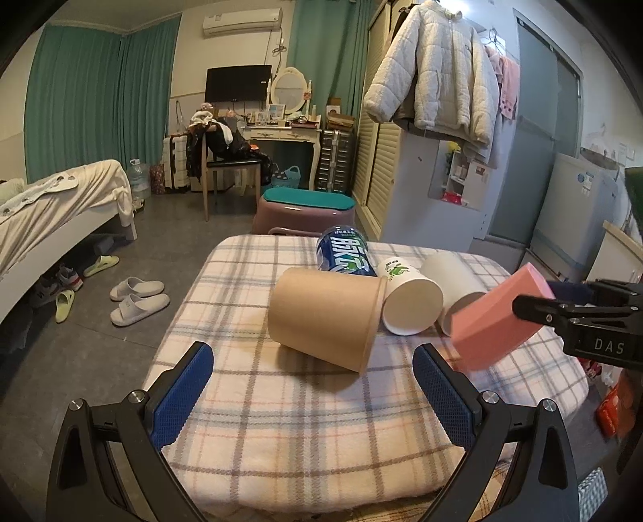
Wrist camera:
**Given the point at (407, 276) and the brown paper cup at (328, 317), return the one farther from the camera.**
the point at (407, 276)

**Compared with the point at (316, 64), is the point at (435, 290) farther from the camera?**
no

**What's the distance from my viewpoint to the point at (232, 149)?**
about 152.6 cm

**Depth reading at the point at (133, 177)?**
about 195.1 cm

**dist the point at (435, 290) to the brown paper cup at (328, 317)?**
about 12.8 cm

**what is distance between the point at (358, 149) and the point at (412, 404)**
about 243.7 cm

